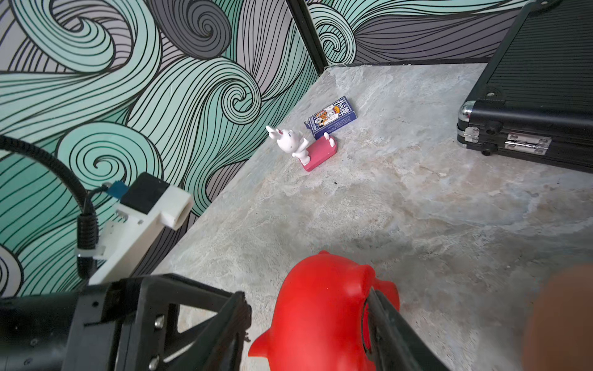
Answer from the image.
the move, not forward, that aims the claw at the red piggy bank at (321, 315)? 1.3 cm right and 5.9 cm down, roughly.
the move, not forward, that aims the claw at the black case at (530, 96)? 23.0 cm right and 6.7 cm up, roughly.
How far forward, along the gripper's axis, is the black case at (530, 96) from the tips of the jaws? Approx. 16.4 cm.
What depth does the camera see the red piggy bank at (321, 315) at? Its depth is about 15.0 cm.
